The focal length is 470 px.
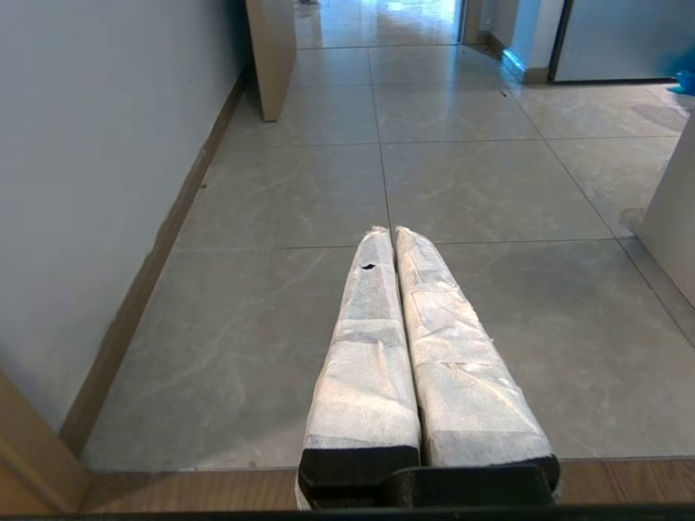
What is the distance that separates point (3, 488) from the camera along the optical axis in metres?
0.634

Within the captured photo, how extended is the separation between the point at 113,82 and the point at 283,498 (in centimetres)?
88.6

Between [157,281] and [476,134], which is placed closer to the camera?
[157,281]

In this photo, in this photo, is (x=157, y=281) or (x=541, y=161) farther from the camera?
(x=541, y=161)

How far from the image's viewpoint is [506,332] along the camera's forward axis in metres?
1.012

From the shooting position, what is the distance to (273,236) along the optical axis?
4.260 feet

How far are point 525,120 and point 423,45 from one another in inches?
42.34

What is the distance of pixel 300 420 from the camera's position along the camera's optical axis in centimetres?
83.0

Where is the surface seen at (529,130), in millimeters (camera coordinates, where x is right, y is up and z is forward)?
(684, 488, 1775)

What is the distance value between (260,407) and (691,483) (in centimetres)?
74.2

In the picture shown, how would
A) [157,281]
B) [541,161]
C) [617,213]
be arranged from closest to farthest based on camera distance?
1. [157,281]
2. [617,213]
3. [541,161]

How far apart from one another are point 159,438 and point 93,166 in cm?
52.8

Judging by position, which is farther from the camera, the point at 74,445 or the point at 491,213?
the point at 491,213

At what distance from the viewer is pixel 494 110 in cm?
194.3

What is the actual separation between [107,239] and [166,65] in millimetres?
593

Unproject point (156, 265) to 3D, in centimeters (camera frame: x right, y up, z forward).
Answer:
(-46.9, -1.4, 116.2)

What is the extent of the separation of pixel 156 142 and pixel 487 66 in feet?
5.835

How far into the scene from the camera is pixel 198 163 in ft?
4.959

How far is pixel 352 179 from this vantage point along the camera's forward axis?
1529 millimetres

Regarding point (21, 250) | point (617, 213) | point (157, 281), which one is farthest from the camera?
point (617, 213)

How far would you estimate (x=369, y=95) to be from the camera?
2096 mm

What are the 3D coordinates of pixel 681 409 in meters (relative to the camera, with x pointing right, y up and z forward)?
(0.618, -0.277, 0.860)

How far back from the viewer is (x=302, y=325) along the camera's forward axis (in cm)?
104.2
